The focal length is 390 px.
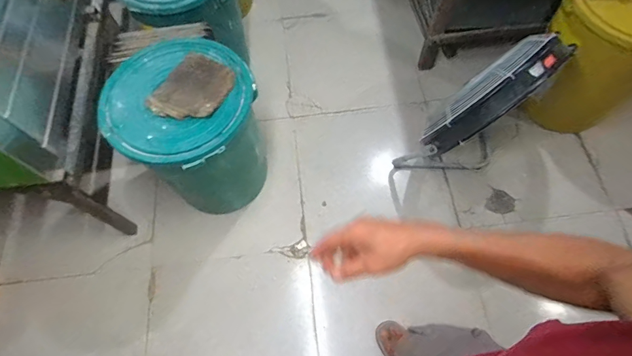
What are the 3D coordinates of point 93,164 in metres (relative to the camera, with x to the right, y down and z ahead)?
(-0.907, -0.055, 1.571)

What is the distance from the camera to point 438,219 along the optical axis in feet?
4.887

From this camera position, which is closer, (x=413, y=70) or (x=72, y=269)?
(x=72, y=269)

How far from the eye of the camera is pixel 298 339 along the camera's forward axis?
1.352m

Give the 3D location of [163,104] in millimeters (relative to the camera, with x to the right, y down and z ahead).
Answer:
(-437, -210, 1104)

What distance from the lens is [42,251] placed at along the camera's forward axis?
1.497 m

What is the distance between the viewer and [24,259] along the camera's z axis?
4.881ft

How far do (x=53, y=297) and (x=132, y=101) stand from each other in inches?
33.86

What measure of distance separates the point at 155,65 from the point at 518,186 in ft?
4.823

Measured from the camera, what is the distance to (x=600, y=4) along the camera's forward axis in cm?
126.2

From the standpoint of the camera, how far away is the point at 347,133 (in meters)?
1.769

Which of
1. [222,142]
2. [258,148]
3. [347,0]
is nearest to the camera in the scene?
[222,142]

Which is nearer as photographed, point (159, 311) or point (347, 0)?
point (159, 311)

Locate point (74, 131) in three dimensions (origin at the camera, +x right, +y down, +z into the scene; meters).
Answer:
(-0.729, -0.139, 1.163)

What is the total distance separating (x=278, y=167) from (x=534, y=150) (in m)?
1.030

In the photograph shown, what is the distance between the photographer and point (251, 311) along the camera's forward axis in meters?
1.376

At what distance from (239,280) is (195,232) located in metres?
0.256

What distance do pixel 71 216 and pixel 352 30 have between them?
1486 millimetres

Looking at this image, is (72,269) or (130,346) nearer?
(130,346)

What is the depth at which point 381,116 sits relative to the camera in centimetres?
170.9

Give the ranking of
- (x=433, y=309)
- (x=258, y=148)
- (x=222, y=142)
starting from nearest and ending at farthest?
(x=222, y=142)
(x=433, y=309)
(x=258, y=148)

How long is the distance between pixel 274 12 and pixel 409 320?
157.6 cm

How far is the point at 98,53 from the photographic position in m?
1.330
